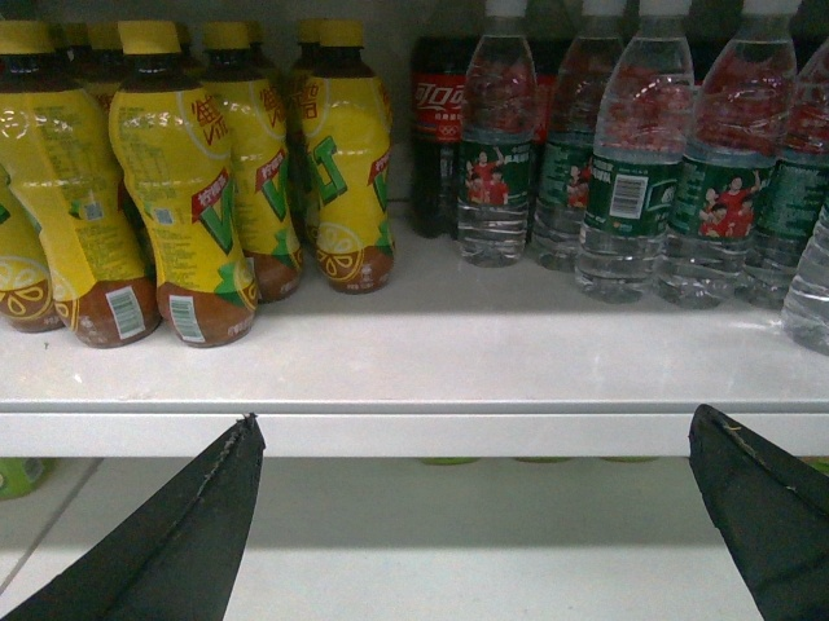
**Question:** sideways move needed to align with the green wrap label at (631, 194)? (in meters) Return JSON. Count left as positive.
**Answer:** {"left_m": -0.142}

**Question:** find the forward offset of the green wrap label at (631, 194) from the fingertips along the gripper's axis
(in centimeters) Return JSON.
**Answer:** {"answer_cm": 30.2}

